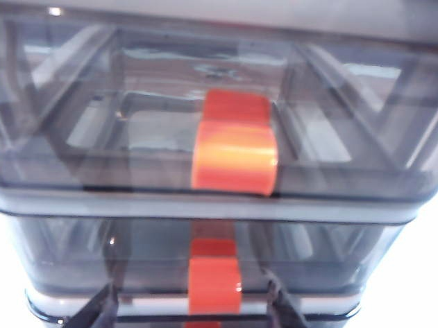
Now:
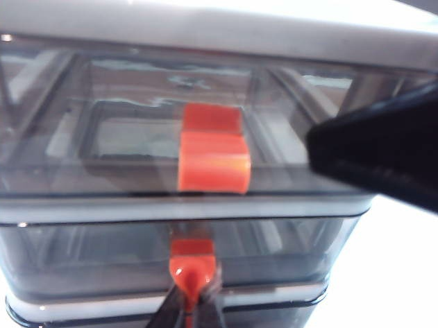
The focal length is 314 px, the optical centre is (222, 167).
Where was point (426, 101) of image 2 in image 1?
moved
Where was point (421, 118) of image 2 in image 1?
moved
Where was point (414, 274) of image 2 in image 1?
out of view
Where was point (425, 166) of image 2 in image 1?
out of view
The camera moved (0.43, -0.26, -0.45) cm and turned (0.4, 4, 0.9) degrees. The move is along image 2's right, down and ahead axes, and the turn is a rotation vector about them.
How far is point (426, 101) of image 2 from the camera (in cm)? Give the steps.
In image 1: it moved, so can't triangulate
Depth by eye ≈ 6.5 cm
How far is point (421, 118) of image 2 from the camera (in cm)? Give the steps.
In image 1: it moved, so can't triangulate
Depth by eye ≈ 6.7 cm
